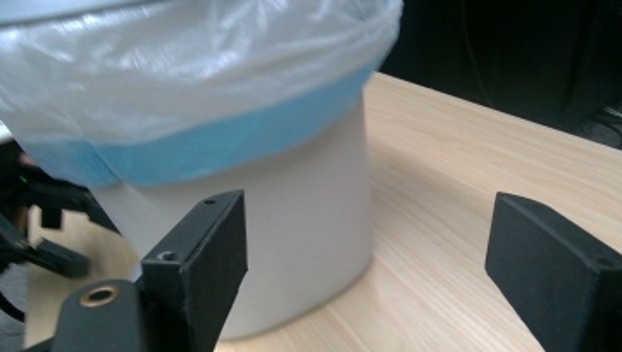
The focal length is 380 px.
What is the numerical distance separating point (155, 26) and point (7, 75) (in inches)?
2.54

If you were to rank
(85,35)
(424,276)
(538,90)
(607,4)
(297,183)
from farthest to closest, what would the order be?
(538,90), (607,4), (424,276), (297,183), (85,35)

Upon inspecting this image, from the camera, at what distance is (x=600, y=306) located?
6.4 cm

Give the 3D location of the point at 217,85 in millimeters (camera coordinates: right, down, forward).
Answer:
(-40, -39, 164)

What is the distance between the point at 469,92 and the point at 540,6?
412 millimetres

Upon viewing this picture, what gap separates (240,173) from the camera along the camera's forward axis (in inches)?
8.19

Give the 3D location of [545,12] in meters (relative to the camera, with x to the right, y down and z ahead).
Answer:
(0.834, -0.579, 1.296)

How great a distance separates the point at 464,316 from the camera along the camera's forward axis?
0.899ft

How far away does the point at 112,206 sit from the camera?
0.699 ft

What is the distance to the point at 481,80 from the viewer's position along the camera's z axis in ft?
5.16

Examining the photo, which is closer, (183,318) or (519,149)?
(183,318)

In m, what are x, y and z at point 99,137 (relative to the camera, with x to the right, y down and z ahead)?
(-0.093, -0.017, 0.170)

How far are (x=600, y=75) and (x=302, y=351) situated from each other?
5.704ft

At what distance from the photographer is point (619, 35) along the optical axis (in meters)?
1.39

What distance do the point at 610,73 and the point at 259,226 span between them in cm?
185.8

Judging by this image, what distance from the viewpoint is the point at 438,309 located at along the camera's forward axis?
28.2 centimetres

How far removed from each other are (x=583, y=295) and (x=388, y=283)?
0.835ft

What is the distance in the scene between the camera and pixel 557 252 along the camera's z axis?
2.86 inches

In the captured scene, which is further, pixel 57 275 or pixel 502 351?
pixel 57 275

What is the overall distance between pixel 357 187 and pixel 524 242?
0.19 metres

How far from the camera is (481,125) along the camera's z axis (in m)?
0.49

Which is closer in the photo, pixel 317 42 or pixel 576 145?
pixel 317 42

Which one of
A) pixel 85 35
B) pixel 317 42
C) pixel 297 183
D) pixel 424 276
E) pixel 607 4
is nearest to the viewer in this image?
pixel 85 35
